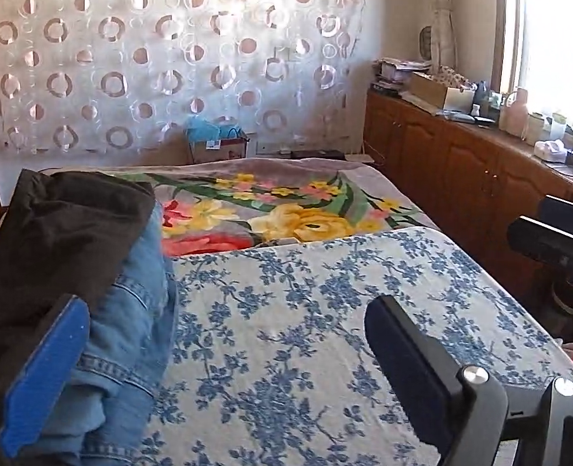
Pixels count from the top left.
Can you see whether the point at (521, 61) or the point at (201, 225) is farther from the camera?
the point at (521, 61)

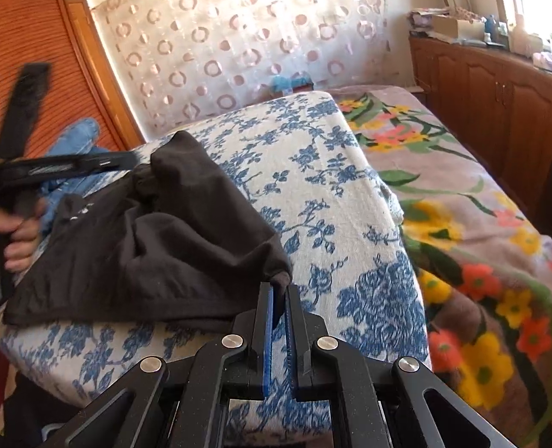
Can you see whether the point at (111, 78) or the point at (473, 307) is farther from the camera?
the point at (111, 78)

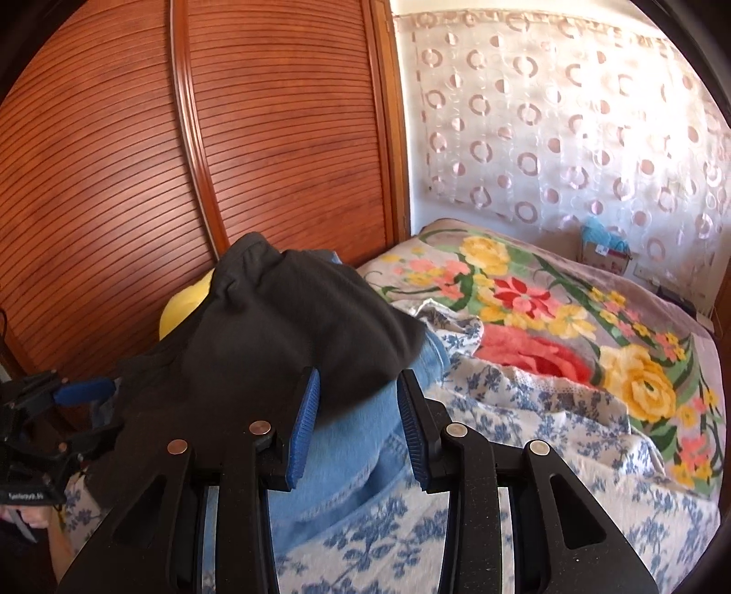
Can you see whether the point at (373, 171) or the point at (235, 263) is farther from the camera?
the point at (373, 171)

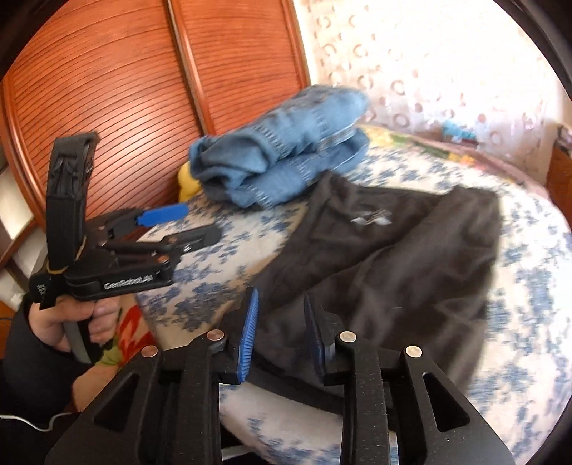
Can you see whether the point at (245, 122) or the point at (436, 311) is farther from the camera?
the point at (245, 122)

